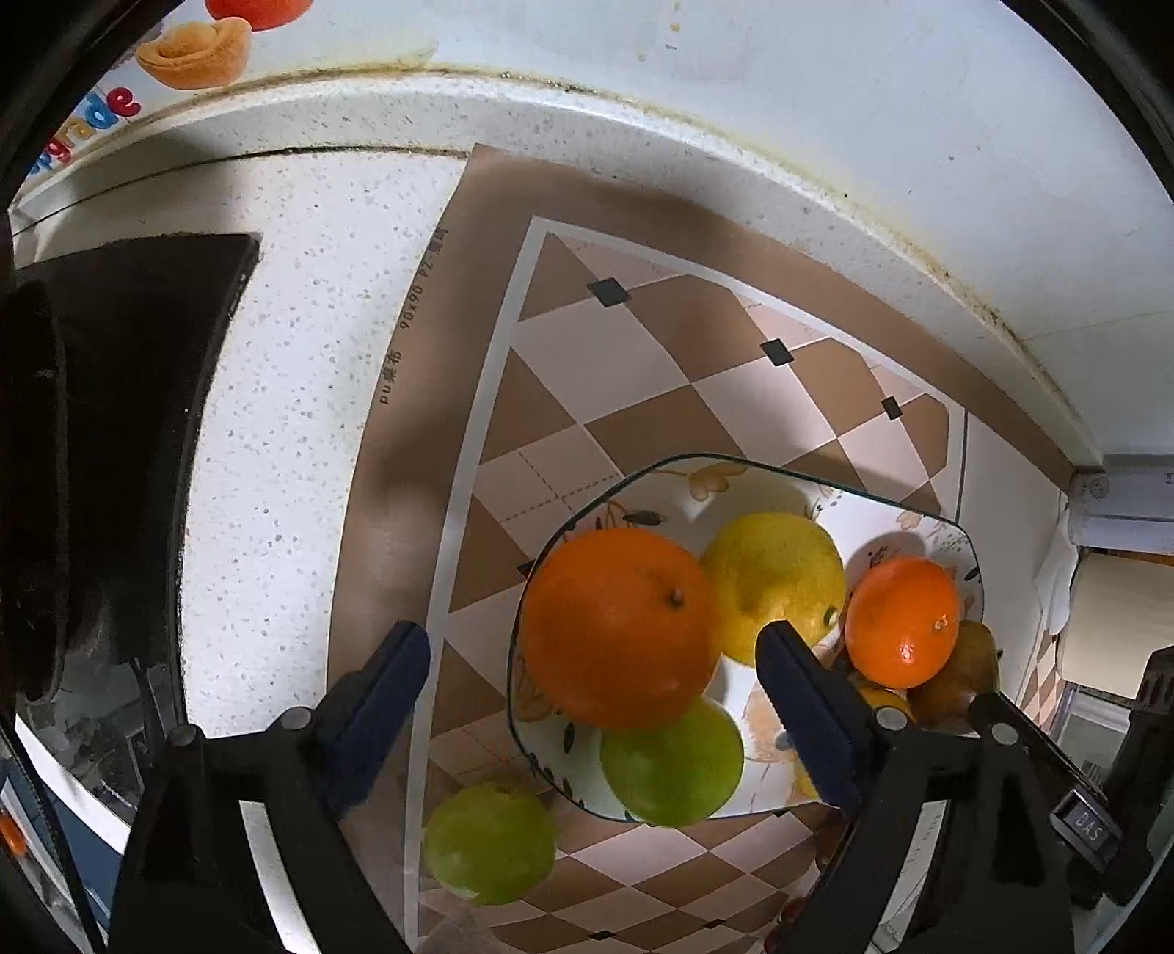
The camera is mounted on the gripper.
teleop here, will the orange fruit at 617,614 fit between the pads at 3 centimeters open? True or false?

False.

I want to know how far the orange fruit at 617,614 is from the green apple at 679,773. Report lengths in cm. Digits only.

6.8

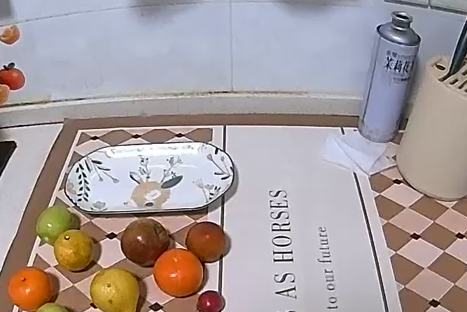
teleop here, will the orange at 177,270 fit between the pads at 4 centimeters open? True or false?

False.

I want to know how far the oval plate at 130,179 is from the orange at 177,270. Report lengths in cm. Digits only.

23.4

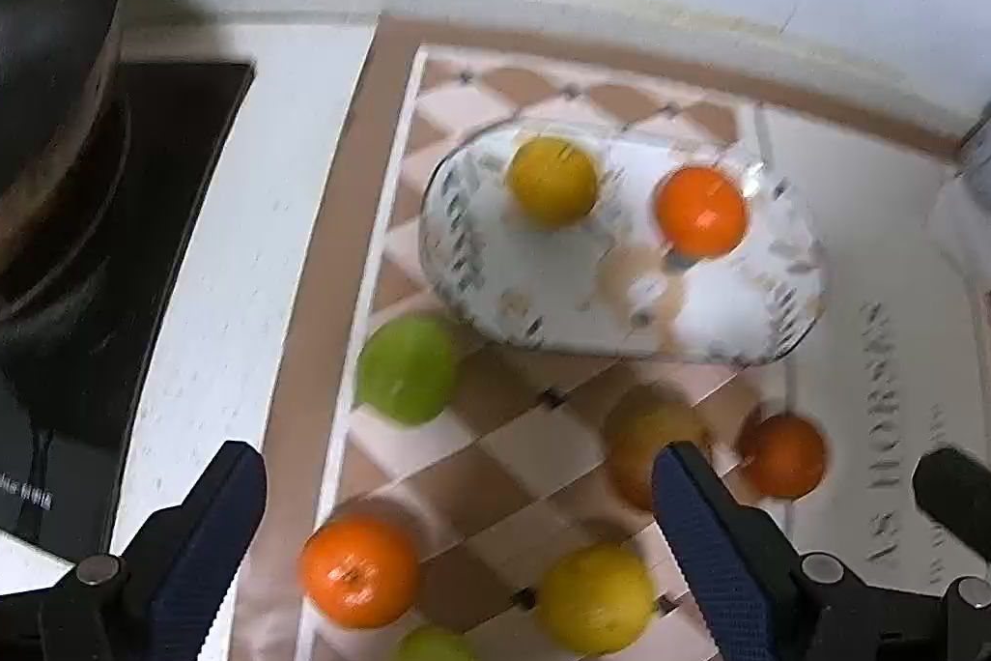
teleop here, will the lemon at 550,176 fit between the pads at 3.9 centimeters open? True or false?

False.

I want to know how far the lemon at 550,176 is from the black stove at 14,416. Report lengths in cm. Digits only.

40.2

